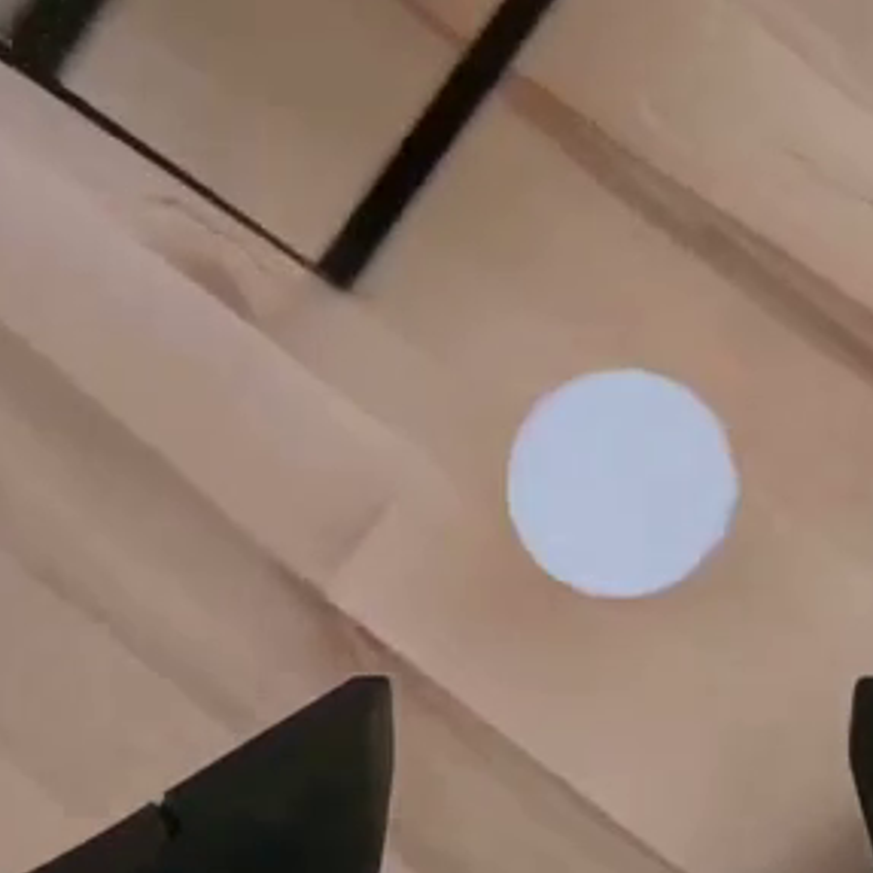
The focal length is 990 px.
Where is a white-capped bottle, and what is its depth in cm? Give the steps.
Location: (619, 482)
Endpoints: (506, 483), (737, 483)
Span in pixels = 737 − 506 = 231 px
Actual span ≈ 4.5 cm
Depth = focal length × actual span / span in pixels = 990 × 4.5 / 231 = 19.3 cm
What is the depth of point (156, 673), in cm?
27.0
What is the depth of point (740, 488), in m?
0.257
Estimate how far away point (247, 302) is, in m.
0.261
